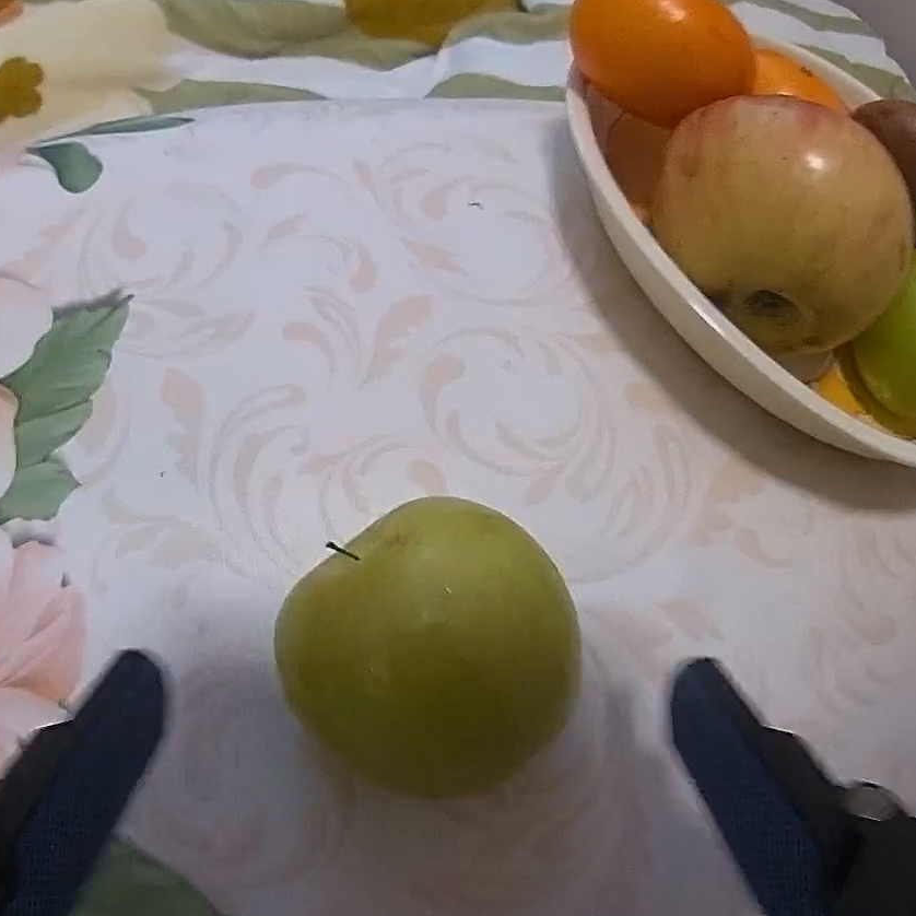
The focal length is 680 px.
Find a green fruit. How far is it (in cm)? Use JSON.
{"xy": [427, 653], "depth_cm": 10.0}
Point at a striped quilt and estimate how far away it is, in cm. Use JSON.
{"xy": [234, 1], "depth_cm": 47.1}
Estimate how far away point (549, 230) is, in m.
0.196
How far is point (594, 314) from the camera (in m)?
0.186
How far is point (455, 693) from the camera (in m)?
0.101
